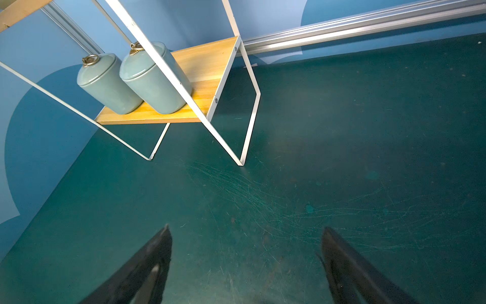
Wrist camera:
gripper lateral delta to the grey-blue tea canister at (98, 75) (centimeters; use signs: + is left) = 23.8
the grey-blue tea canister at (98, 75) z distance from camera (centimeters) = 27.8
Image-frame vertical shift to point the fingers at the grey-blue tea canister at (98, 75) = up
